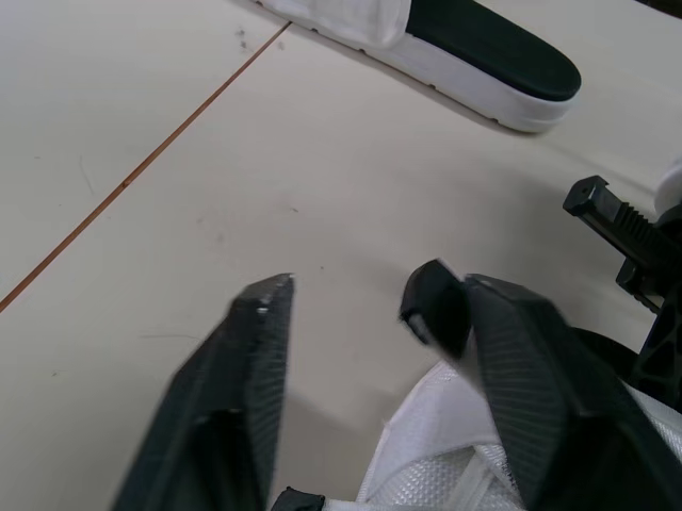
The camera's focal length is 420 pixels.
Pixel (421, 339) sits 0.092 metres from the camera.
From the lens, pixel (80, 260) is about 0.148 metres away.
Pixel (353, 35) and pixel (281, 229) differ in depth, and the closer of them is pixel (281, 229).
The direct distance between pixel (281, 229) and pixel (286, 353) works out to 0.088 metres.
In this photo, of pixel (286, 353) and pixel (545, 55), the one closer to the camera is pixel (286, 353).
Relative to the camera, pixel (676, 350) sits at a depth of 0.115 metres.
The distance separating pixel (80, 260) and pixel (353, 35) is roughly 0.201 metres.
